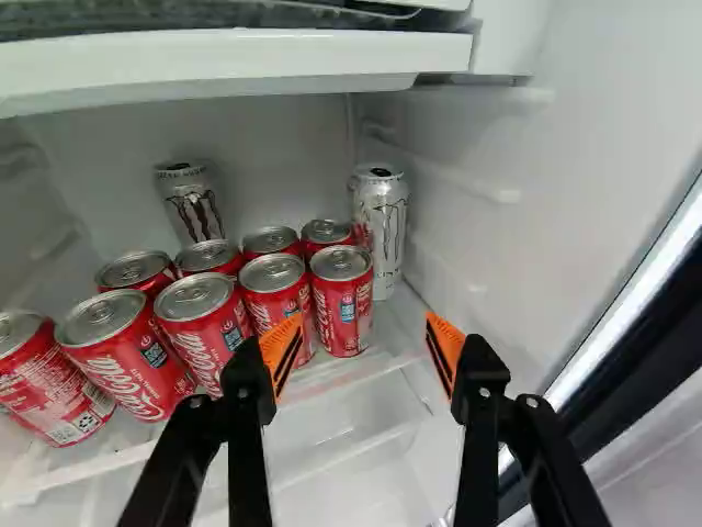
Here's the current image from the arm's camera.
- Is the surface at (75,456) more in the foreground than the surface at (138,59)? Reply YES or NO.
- NO
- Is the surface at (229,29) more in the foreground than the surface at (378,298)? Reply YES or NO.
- YES
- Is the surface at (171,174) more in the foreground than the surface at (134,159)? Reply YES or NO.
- YES
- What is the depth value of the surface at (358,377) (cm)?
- 24.8 centimeters
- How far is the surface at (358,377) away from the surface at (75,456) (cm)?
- 23.1 centimeters
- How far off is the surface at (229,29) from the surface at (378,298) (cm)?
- 27.2 centimeters
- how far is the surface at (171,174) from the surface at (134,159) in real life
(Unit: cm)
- 9.8 centimeters
